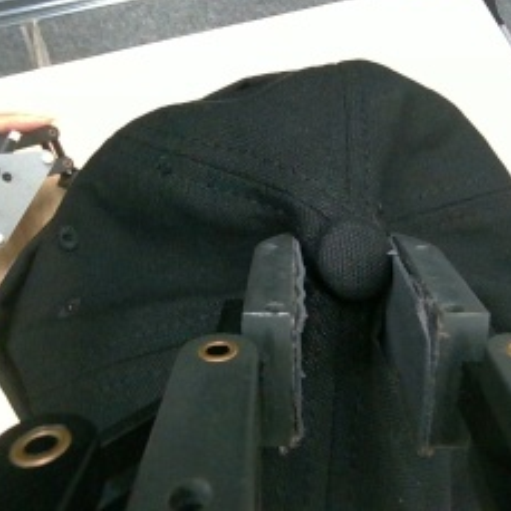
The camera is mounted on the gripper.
Would the round button go between two walls 3 cm apart? Answer yes or no.
yes
depth from camera for the round button
9.7 cm
